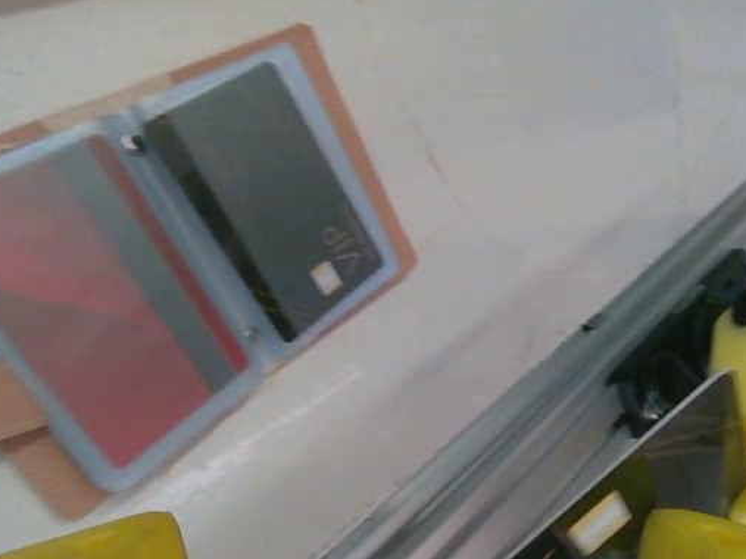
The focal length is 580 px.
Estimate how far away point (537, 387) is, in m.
0.31
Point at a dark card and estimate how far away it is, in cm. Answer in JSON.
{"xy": [243, 155], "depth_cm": 19.5}
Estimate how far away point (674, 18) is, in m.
0.40
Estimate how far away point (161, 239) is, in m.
0.18
